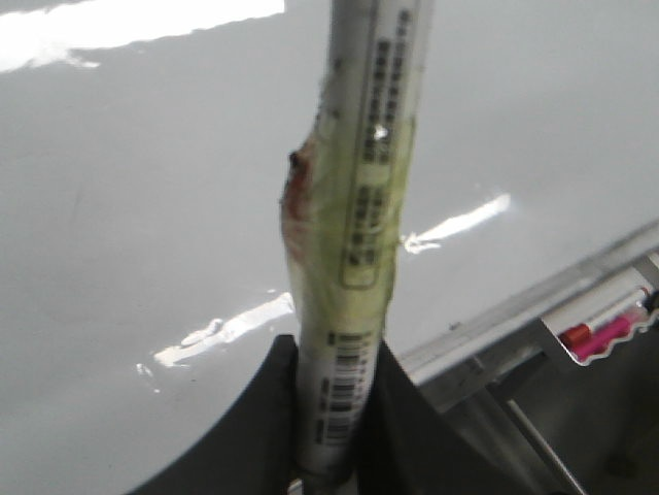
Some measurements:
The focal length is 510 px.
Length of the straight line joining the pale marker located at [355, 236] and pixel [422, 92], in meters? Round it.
About 0.25 m, straight-line.
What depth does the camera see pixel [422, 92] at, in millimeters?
About 307 mm from the camera.
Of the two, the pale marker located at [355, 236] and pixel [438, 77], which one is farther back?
Farther: pixel [438, 77]
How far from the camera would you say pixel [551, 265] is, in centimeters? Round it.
It's roughly 35 cm from the lens.
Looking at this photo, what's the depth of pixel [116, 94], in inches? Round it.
That's 9 in.
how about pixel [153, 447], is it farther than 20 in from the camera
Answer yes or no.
No
